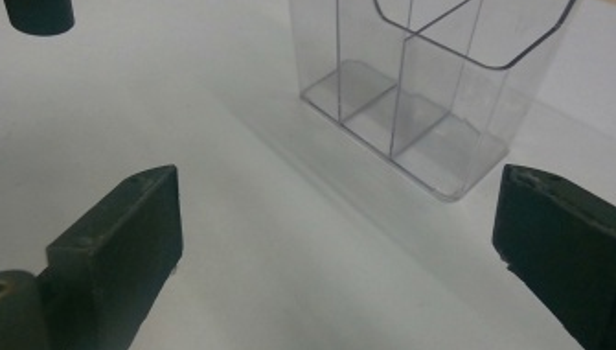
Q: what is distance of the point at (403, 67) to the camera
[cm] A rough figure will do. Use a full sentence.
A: The picture puts the point at (403, 67) at a depth of 18 cm.
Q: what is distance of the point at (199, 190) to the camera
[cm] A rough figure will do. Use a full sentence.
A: The picture puts the point at (199, 190) at a depth of 23 cm.
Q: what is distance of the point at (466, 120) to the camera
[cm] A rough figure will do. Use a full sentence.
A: The picture puts the point at (466, 120) at a depth of 17 cm.
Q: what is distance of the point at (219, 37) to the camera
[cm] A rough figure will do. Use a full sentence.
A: The picture puts the point at (219, 37) at a depth of 33 cm.
